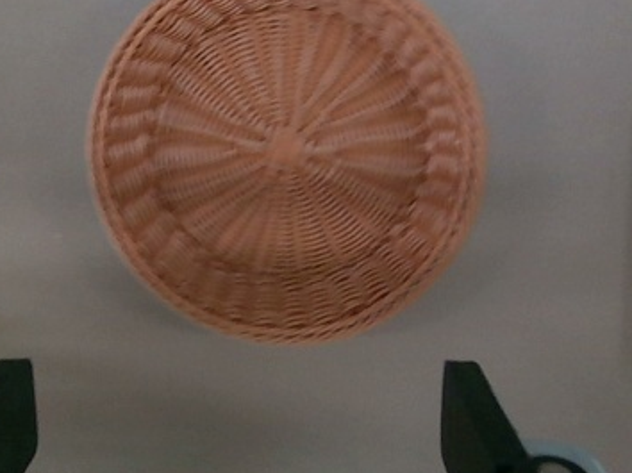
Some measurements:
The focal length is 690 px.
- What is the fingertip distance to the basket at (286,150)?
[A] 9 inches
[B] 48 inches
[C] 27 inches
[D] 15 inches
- [D] 15 inches
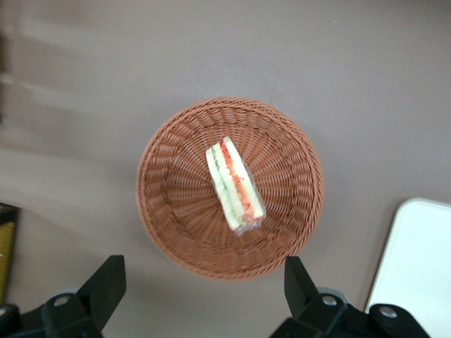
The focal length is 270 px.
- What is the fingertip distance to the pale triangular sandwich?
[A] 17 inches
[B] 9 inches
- [B] 9 inches
